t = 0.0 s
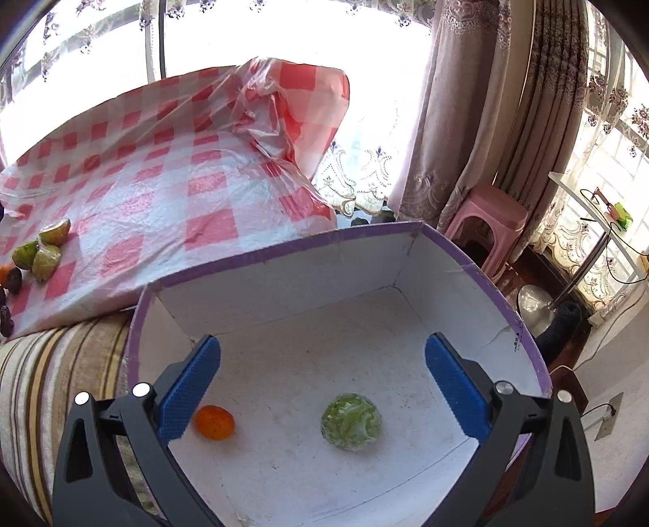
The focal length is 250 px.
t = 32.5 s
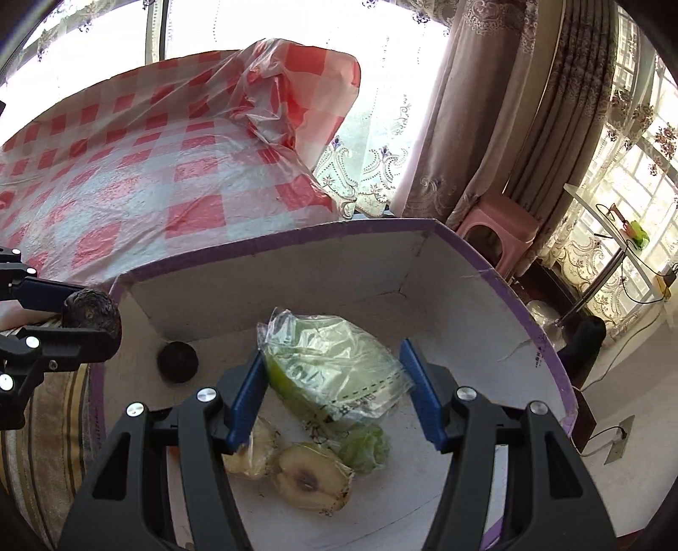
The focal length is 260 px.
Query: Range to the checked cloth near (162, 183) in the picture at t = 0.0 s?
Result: about 0.317 meters
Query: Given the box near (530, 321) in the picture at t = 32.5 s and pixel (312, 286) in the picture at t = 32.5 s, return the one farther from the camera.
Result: pixel (312, 286) in the picture at t = 32.5 s
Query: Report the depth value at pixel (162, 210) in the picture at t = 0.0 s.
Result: about 0.266 meters
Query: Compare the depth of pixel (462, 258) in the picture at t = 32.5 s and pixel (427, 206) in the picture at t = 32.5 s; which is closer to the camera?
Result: pixel (462, 258) in the picture at t = 32.5 s
